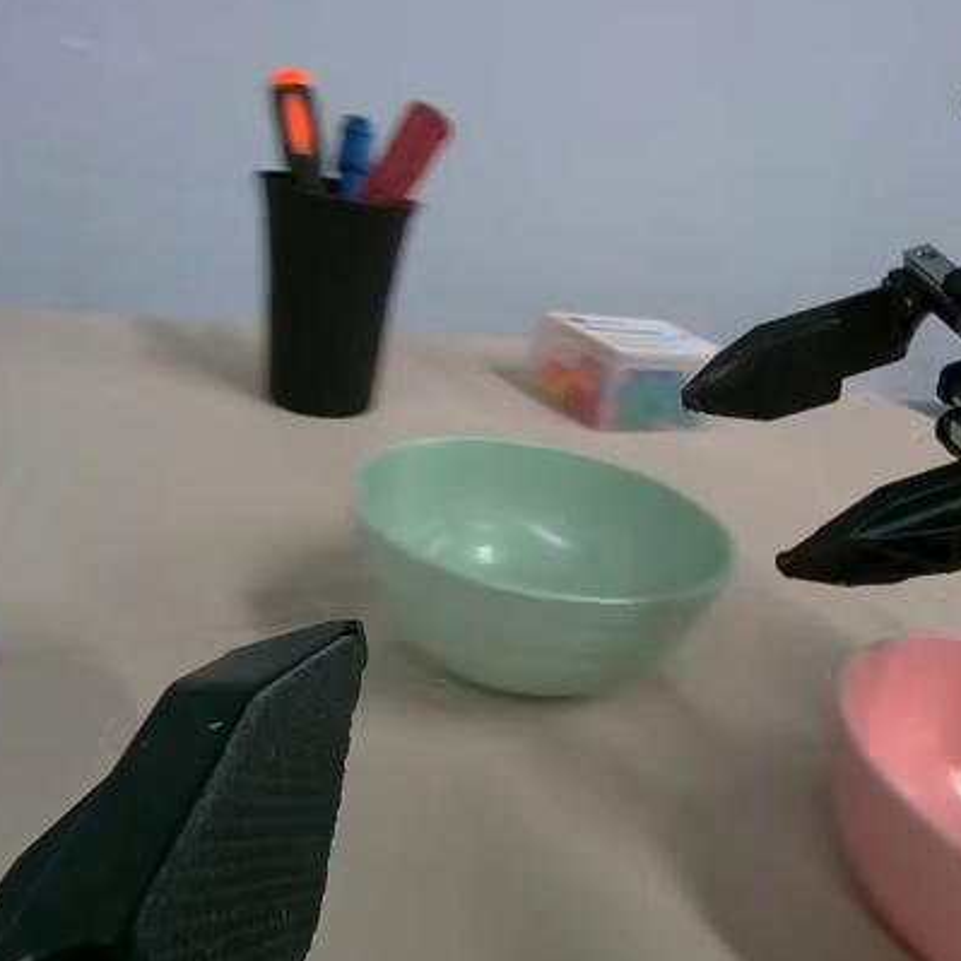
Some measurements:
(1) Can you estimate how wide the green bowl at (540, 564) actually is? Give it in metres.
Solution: 0.107 m
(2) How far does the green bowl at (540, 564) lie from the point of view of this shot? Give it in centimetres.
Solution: 37.3 cm
